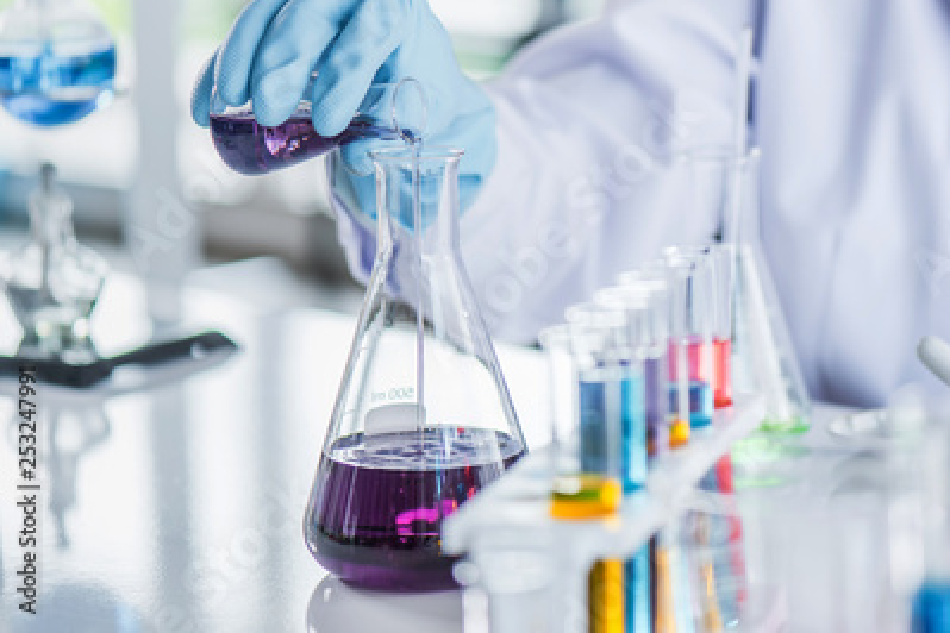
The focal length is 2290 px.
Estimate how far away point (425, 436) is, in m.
0.935
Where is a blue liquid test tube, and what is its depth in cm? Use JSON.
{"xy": [613, 393], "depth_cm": 78.6}
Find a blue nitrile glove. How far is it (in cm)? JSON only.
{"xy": [346, 65], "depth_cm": 104.2}
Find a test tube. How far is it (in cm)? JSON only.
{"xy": [582, 424], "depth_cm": 78.6}
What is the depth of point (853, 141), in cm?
142.7
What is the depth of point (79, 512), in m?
1.063
